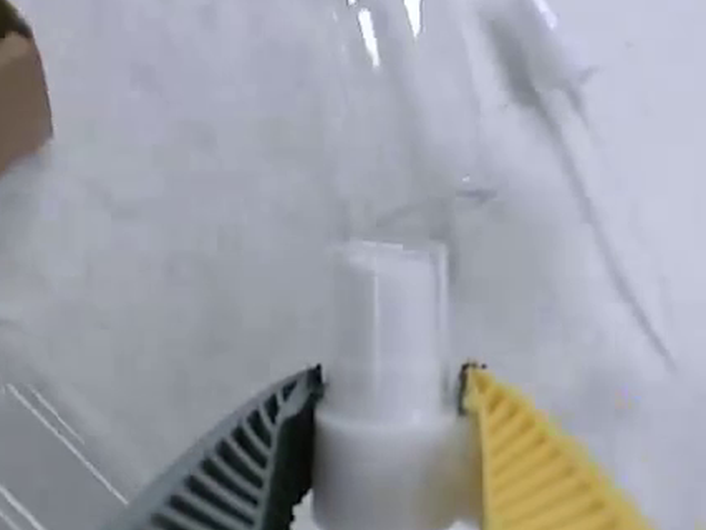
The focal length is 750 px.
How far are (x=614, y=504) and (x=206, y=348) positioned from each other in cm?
16.7

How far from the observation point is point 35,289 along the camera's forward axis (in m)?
0.231

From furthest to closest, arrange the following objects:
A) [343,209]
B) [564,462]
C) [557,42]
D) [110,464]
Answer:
[557,42] > [343,209] > [110,464] > [564,462]

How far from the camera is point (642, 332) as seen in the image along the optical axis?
295 mm

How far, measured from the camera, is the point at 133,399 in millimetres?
229

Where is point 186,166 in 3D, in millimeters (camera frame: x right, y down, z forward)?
(-56, -33, 259)

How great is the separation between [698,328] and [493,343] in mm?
98

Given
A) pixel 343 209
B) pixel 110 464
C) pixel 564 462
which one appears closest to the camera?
pixel 564 462

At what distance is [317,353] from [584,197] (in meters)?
0.135

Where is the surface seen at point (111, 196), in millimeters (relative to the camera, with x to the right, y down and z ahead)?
(-77, -22, 248)

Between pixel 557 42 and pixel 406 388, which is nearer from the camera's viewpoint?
pixel 406 388

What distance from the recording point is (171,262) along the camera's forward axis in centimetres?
24.6

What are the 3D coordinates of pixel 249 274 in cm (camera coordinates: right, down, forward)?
(-3.5, 0.3, 25.3)

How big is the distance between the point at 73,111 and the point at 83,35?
0.029 metres

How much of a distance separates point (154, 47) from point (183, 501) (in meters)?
0.207

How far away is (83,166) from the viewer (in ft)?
0.814

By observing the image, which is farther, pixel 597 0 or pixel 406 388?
pixel 597 0

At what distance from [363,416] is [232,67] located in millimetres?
193

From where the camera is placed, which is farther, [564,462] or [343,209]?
[343,209]

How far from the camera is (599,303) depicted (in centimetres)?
29.3

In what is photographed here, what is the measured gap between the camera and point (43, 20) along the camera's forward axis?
0.851 feet

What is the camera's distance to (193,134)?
0.862ft

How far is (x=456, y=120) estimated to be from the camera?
0.300m
